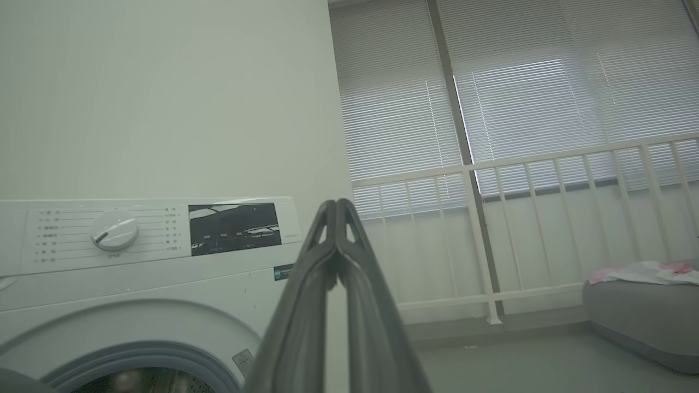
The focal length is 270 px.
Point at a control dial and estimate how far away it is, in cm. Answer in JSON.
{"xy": [115, 225], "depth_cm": 37.3}
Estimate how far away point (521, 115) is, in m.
1.468
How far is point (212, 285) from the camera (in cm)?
42.9
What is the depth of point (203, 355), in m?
0.406
